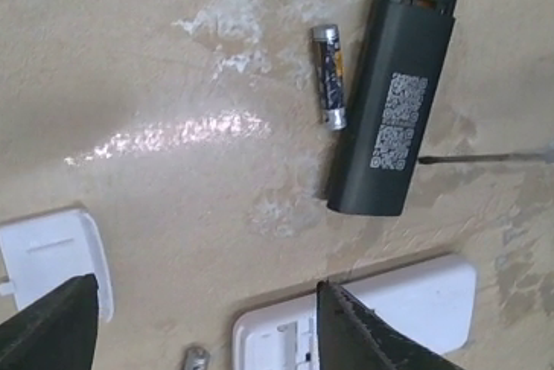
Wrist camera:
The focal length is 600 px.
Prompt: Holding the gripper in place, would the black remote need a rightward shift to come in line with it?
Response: nope

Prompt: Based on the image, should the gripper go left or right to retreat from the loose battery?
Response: left

